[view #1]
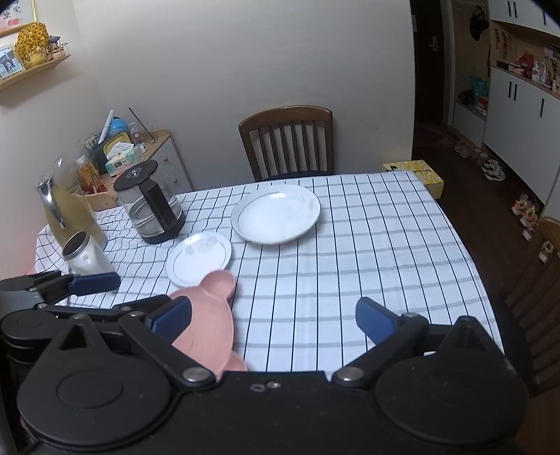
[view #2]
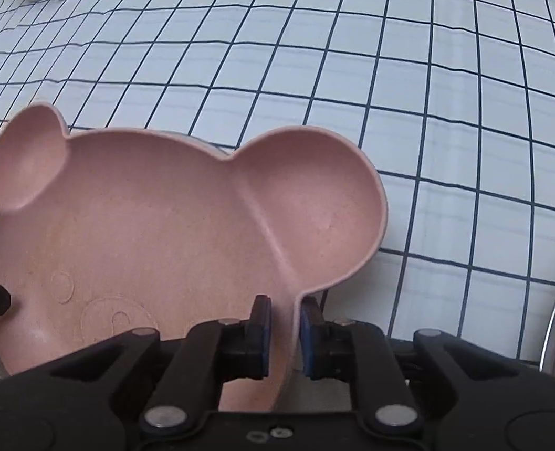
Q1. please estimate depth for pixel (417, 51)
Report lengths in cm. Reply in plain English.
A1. Close to 25.4 centimeters.

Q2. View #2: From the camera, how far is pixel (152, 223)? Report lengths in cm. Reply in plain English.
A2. The depth is 17.9 centimeters.

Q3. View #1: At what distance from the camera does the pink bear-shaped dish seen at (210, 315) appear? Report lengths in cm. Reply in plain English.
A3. I'd estimate 44.4 centimeters.

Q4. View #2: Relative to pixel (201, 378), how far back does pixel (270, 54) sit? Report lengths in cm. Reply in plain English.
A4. by 20.5 centimeters

